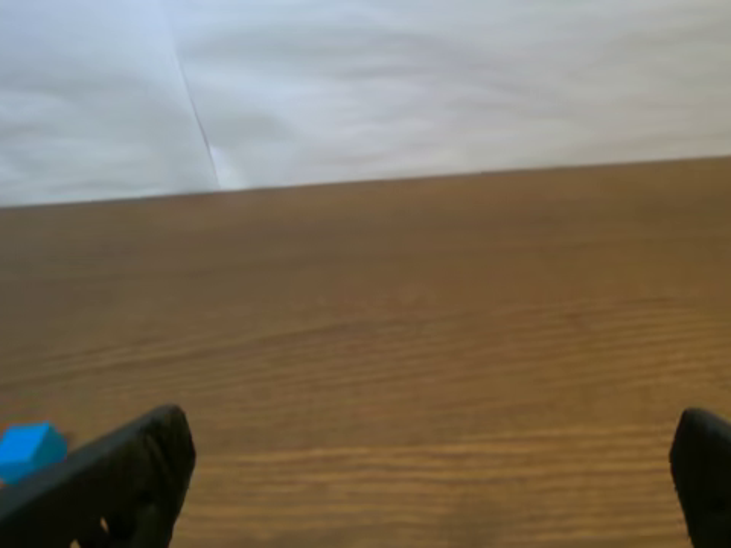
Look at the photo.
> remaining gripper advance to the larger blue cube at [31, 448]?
14.8 cm
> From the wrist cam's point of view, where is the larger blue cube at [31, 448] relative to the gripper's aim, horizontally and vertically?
Left: 25.7 cm, then down: 17.0 cm
